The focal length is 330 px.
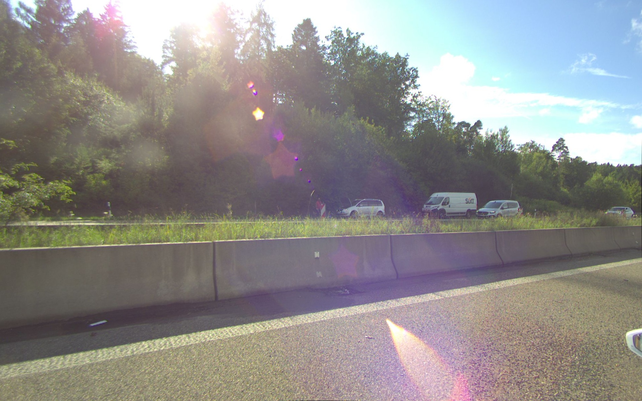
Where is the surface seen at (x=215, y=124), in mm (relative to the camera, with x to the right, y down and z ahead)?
(-8934, -6206, 27231)

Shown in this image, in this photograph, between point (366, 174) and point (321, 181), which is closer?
point (321, 181)

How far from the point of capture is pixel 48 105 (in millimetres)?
22357

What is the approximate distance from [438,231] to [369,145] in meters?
25.6

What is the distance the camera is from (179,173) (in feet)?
84.3

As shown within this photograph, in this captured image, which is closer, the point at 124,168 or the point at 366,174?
the point at 124,168

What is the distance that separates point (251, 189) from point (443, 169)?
2325 cm

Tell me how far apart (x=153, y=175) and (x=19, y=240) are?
22152 millimetres

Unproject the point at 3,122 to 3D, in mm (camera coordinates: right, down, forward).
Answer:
(-19336, -4674, 19871)

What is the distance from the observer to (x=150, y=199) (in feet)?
76.7

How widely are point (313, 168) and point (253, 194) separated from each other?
722 centimetres

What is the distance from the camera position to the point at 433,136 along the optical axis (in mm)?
38309

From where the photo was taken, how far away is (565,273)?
709cm

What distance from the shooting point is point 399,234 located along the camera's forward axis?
272 inches

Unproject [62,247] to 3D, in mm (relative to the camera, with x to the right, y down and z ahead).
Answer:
(-3202, 530, 4044)

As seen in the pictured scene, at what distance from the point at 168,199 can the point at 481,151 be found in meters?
70.4

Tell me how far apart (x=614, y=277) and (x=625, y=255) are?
4197 millimetres

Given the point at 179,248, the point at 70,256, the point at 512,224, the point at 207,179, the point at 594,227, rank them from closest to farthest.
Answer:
the point at 70,256
the point at 179,248
the point at 512,224
the point at 594,227
the point at 207,179

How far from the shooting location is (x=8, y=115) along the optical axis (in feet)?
64.7

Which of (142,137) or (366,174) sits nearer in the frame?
(142,137)

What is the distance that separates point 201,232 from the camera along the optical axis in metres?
5.28

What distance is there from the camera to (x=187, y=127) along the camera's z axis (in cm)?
2609

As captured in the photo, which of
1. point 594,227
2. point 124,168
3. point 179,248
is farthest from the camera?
point 124,168
